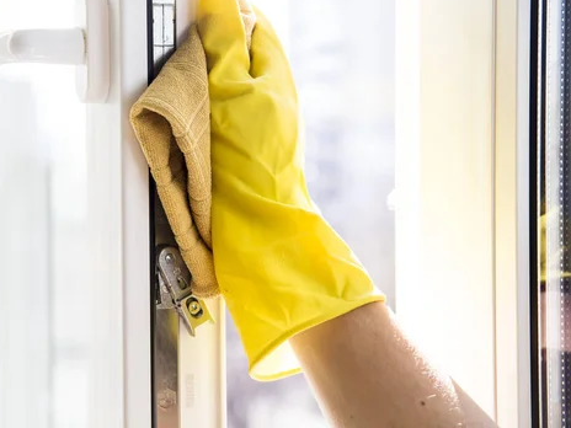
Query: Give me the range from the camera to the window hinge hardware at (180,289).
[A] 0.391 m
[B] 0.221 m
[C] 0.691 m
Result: C
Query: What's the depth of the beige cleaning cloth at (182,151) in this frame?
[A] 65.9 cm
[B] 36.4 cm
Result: A
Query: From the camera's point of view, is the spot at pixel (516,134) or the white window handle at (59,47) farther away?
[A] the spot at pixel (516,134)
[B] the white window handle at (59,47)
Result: A
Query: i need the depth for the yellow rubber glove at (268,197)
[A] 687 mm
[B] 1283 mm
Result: A
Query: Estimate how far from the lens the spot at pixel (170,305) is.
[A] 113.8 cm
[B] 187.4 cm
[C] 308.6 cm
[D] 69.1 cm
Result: D
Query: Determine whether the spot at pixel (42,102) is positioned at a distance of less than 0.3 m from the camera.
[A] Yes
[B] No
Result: B
